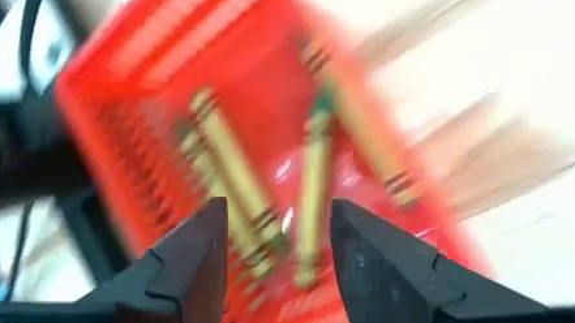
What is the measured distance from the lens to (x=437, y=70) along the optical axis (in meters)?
0.175

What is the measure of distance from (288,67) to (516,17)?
0.090 m

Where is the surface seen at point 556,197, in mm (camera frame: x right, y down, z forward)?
(99, 13, 167)

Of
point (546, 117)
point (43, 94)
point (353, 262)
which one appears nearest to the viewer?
point (353, 262)

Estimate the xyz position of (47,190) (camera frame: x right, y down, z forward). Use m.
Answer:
(-0.118, 0.015, 0.196)

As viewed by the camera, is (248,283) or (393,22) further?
(248,283)

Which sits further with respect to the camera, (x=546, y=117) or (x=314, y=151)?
(x=314, y=151)

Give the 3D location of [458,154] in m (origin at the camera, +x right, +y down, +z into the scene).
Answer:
(0.068, -0.003, 0.177)

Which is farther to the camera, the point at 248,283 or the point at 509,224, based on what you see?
the point at 248,283

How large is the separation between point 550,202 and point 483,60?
0.193ft

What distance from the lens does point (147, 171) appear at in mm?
198

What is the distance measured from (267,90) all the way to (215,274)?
12.9 centimetres

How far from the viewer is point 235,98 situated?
0.205 meters

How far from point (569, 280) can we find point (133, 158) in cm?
18.5

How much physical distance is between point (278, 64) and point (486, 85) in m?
0.086

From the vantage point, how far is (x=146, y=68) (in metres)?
0.197

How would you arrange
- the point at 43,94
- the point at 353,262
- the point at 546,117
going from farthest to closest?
the point at 43,94, the point at 546,117, the point at 353,262

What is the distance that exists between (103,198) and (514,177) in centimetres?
21.3

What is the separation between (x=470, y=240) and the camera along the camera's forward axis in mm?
181

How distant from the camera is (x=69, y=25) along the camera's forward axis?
224 mm

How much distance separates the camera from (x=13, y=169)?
0.170 meters

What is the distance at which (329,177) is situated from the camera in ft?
0.636

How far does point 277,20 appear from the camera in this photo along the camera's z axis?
0.627 ft
